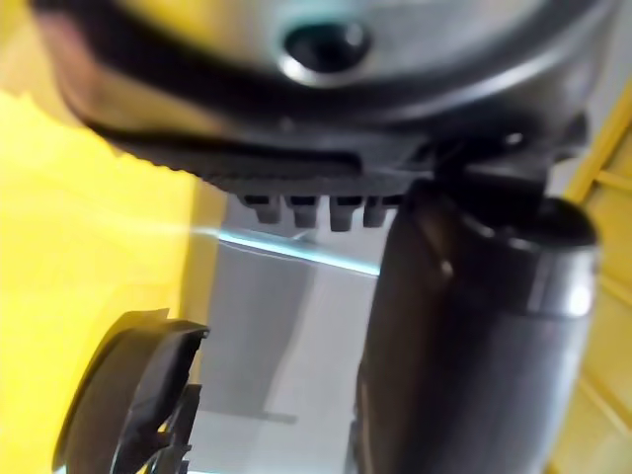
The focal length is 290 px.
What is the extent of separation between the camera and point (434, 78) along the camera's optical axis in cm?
4.2

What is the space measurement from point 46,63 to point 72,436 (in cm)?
22.3

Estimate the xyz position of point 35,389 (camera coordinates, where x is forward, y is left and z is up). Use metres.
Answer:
(0.155, 0.159, -0.074)

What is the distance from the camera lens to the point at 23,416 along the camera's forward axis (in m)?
0.148

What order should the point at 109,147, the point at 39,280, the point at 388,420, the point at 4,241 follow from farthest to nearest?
1. the point at 109,147
2. the point at 39,280
3. the point at 4,241
4. the point at 388,420

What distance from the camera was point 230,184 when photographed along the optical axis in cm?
6.9

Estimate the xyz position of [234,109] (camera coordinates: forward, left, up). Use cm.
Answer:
(4.6, 1.5, 2.3)

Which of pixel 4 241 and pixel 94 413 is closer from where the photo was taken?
pixel 4 241

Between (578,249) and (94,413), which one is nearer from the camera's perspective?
(578,249)

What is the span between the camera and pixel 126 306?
266 millimetres

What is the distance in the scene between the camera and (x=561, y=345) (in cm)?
4.5

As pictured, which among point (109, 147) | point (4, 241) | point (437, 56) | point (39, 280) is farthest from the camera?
point (109, 147)

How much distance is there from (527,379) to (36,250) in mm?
202

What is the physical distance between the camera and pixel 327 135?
0.161 feet

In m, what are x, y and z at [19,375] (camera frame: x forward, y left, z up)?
(0.141, 0.154, -0.061)

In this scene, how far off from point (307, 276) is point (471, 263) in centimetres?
66.3

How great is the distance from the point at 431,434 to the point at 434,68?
0.061 metres

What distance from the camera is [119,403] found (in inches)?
7.92

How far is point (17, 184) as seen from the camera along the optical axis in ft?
0.409

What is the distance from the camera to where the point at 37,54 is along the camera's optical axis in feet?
0.390

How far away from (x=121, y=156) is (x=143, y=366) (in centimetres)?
15.5

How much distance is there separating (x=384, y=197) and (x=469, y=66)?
48mm

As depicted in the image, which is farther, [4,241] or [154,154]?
[4,241]
